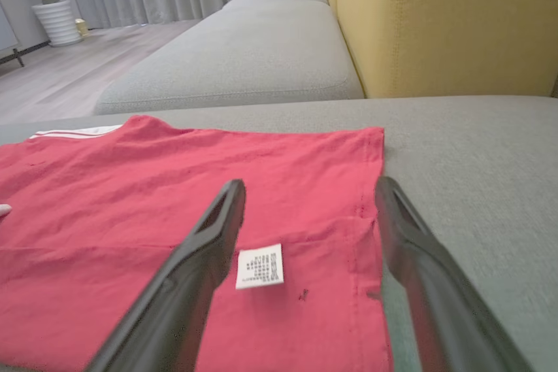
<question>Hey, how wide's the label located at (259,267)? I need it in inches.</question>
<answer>Best guess: 1.0 in.</answer>
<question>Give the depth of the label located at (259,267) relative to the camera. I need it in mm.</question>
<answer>Approximately 182 mm.</answer>
